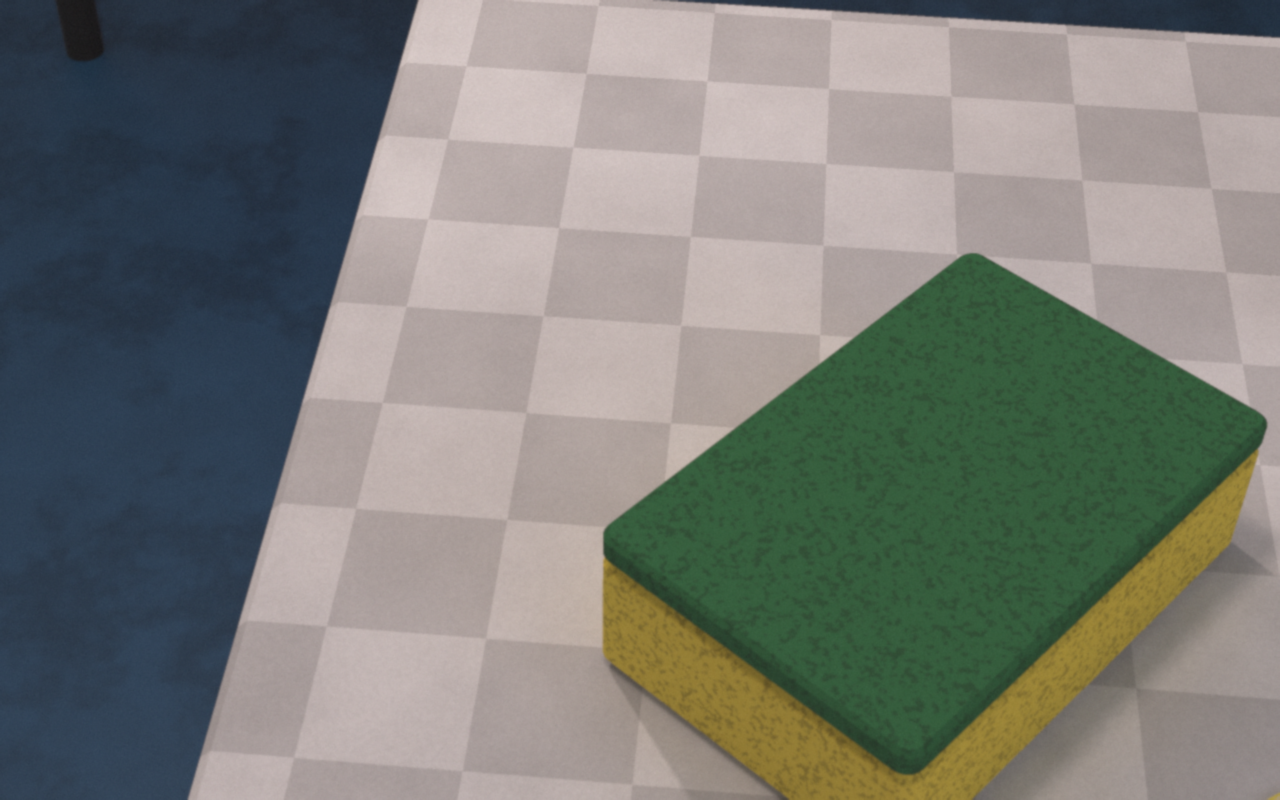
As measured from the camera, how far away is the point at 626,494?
39.5 cm

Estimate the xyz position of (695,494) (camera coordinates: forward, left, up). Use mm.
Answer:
(350, -9, -16)

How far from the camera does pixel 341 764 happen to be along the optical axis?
349mm

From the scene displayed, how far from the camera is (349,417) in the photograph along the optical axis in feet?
1.339

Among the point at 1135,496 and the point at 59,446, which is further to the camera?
the point at 59,446

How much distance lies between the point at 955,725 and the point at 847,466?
0.180 feet

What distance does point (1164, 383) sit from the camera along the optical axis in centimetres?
37.1

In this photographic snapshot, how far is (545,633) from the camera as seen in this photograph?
1.214 feet

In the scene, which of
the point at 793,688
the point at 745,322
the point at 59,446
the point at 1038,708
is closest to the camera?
the point at 793,688

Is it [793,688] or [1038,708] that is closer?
[793,688]

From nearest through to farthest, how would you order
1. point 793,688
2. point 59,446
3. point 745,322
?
1. point 793,688
2. point 745,322
3. point 59,446

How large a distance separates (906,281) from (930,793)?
144 mm

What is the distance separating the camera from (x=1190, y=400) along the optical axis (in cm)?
36.8

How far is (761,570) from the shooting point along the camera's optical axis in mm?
338

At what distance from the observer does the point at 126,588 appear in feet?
3.910

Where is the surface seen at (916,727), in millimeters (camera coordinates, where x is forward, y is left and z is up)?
(316, -42, -50)

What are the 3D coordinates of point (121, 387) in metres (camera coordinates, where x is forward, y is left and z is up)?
(1.309, 0.325, 0.008)

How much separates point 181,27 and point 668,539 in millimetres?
1334

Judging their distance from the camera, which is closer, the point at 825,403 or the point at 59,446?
the point at 825,403

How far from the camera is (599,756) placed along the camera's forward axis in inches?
13.83

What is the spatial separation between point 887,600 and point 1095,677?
0.053 m

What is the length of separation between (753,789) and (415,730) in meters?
0.058

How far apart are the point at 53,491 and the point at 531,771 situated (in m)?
0.955
